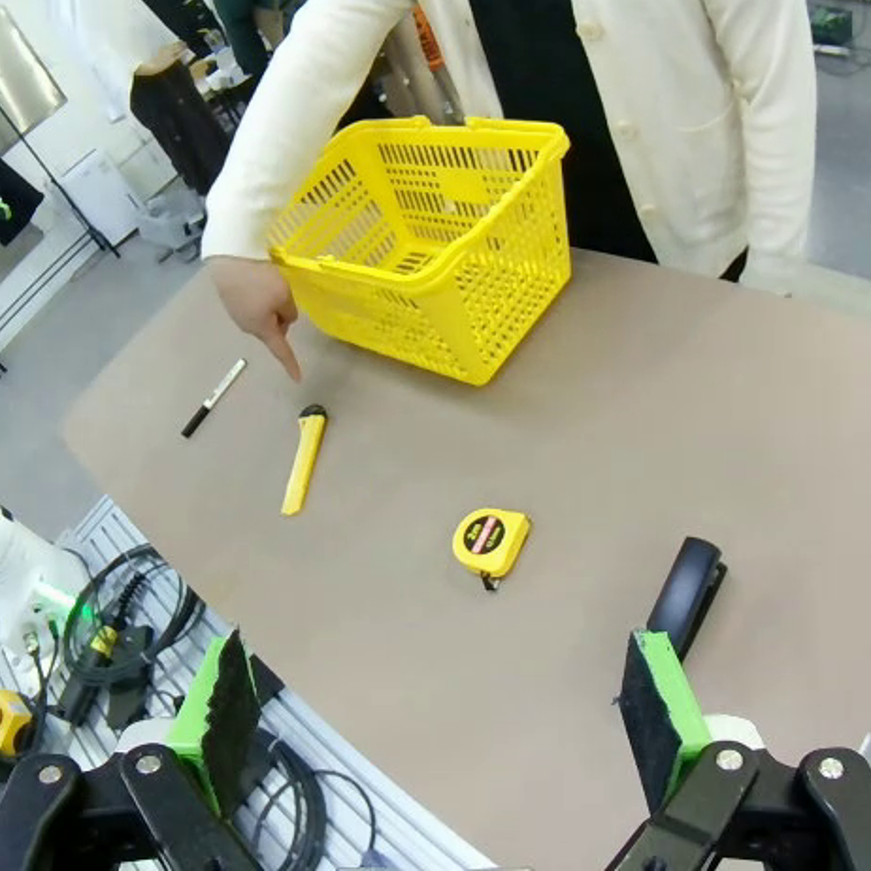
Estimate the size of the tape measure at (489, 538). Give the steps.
True span ≈ 5.9 cm
Opposite edges: (473, 571), (503, 510)
Apparent span = √((503 − 473)² + (571 − 510)²) = 68 px
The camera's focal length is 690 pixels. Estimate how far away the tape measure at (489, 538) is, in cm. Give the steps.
Depth = focal length × true span ÷ apparent span = 690 × 5.9 ÷ 68 = 59.9 cm
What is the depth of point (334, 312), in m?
0.790
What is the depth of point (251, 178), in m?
0.648
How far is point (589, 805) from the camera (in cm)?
45.0
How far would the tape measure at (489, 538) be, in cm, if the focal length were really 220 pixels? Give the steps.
Depth = focal length × true span ÷ apparent span = 220 × 5.9 ÷ 68 = 19.1 cm
